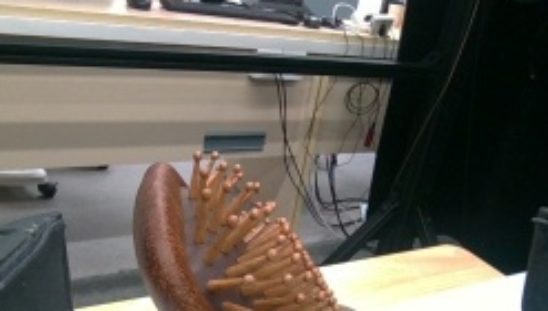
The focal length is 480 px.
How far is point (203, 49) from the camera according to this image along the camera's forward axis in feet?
3.456

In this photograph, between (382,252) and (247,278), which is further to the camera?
(382,252)

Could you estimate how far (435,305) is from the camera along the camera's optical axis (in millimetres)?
461

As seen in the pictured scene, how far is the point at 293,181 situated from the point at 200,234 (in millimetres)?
1558

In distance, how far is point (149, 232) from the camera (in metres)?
0.116

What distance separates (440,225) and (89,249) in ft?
3.677

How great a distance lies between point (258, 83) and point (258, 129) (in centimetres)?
15.5

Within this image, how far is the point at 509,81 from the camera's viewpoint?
1.397 m

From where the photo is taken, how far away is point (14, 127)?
1.213 metres

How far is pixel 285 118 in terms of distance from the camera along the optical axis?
5.148 feet

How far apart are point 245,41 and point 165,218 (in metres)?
1.299

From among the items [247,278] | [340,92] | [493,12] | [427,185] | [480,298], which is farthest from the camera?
[340,92]

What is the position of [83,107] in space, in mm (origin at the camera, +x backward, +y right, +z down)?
(-1274, -510, -127)

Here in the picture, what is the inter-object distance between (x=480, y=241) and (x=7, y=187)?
5.548 feet

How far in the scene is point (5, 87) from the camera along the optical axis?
116.2 cm

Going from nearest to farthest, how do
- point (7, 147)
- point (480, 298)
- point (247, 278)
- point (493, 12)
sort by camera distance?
point (247, 278) < point (480, 298) < point (7, 147) < point (493, 12)

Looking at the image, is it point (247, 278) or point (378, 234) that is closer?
point (247, 278)

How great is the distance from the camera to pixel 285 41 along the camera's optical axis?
1.428 m

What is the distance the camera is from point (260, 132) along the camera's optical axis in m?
1.554

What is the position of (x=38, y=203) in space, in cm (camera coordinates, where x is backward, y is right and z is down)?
(-171.3, -86.6, 17.5)

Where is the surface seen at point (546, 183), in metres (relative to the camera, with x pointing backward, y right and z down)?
(-1.342, 0.738, 0.078)

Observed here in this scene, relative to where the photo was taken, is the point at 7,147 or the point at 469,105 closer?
the point at 7,147

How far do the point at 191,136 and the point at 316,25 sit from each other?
1.801 feet
